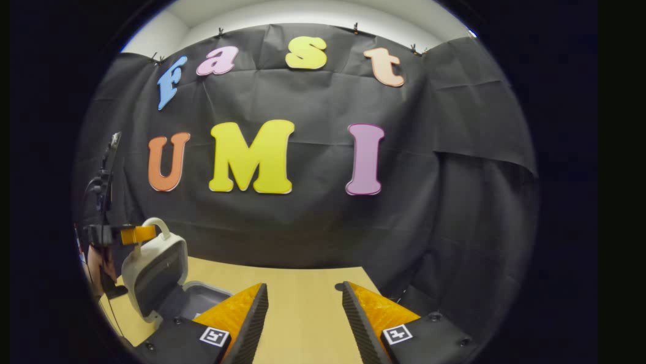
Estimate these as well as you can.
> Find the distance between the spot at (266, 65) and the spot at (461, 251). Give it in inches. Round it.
52 inches.
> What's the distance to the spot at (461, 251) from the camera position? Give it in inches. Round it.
29 inches.
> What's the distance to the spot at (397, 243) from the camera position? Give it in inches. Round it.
34 inches.
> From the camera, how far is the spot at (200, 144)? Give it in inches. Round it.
30 inches.
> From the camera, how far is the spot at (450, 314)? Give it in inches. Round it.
25 inches.
